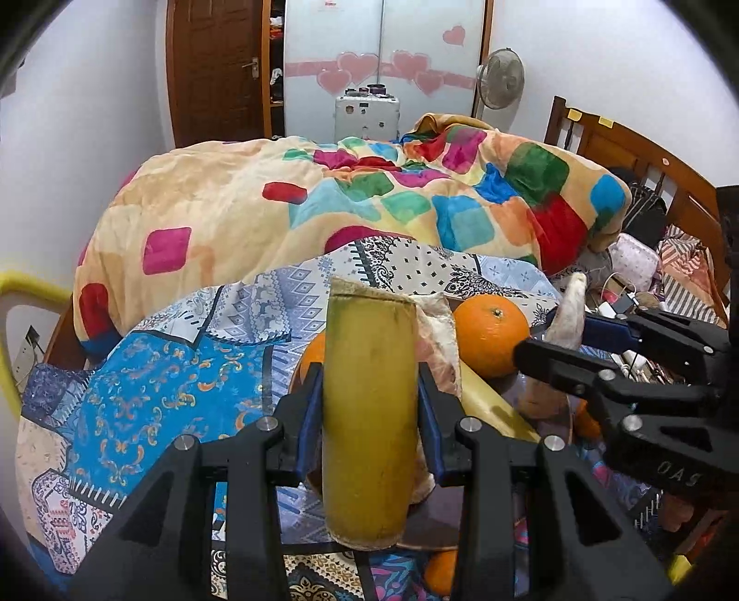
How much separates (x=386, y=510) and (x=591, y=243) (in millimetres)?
744

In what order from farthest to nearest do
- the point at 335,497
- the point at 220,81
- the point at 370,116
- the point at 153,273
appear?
the point at 220,81, the point at 370,116, the point at 153,273, the point at 335,497

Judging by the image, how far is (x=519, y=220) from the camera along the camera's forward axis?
0.47 meters

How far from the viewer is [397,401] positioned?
9.1cm

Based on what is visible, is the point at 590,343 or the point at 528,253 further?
the point at 528,253

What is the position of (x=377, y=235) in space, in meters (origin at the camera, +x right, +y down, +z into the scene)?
(0.009, -0.081, 0.362)

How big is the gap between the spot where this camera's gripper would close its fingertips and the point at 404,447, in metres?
0.04

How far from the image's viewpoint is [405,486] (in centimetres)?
9.0

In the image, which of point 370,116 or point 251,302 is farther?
point 370,116

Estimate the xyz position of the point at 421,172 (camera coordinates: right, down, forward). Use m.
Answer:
(0.121, -0.297, 0.621)

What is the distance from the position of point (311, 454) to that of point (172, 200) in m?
0.54

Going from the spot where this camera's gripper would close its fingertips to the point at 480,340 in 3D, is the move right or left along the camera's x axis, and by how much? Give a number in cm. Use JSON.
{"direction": "right", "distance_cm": 7.2}

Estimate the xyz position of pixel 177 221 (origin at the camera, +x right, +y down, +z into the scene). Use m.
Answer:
(-0.326, -0.129, 0.386)

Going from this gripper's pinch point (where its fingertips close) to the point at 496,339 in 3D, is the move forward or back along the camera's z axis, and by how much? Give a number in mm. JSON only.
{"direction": "forward", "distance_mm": 41}

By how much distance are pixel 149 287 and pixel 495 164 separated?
2.534 feet

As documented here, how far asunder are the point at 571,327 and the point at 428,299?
0.08 meters

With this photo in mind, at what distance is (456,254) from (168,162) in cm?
63.2

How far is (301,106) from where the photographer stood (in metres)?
1.48

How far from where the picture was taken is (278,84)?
1.37 meters

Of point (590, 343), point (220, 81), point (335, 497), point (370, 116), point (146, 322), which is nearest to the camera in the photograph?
point (335, 497)

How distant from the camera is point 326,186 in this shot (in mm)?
463

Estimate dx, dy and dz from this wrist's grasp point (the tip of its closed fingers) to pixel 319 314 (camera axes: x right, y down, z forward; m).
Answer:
(-0.059, -0.016, 0.197)

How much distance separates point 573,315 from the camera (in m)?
0.12

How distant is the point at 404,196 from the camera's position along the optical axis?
48.9 cm

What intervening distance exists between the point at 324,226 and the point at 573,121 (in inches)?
59.64

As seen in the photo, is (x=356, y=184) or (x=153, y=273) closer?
(x=153, y=273)

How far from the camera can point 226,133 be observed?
1870 millimetres
